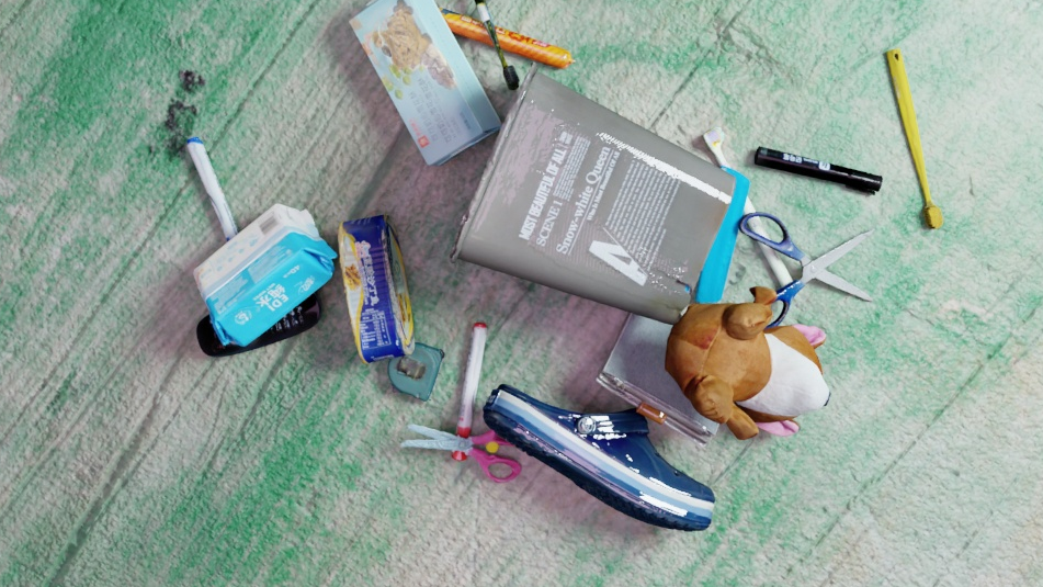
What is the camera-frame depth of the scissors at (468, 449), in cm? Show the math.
Edges: (407, 425), (521, 467)
Actual span across the line of sight ≈ 12.5 cm
Span in the image = sqrt((521 - 407)^2 + (467 - 425)^2) = 121 px
Focal length ≈ 1010 px
Distance from the camera = focal length * actual span / span in the image = 1010 * 12.5 / 121 = 104.3 cm
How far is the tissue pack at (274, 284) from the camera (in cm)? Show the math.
Edges: (210, 317), (318, 230)
Actual span across the line of sight ≈ 14.0 cm
Span in the image = sqrt((318 - 210)^2 + (317 - 230)^2) = 139 px
Distance from the camera = focal length * actual span / span in the image = 1010 * 14.0 / 139 = 101.7 cm
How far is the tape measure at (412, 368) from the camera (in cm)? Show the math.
Edges: (422, 343), (404, 393)
Actual span across the line of sight ≈ 5.6 cm
Span in the image = sqrt((422 - 404)^2 + (393 - 343)^2) = 53 px
Distance from the camera = focal length * actual span / span in the image = 1010 * 5.6 / 53 = 106.7 cm
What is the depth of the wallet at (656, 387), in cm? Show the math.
Edges: (606, 361), (719, 428)
Actual span across the line of sight ≈ 13.3 cm
Span in the image = sqrt((719 - 606)^2 + (428 - 361)^2) = 131 px
Distance from the camera = focal length * actual span / span in the image = 1010 * 13.3 / 131 = 102.5 cm
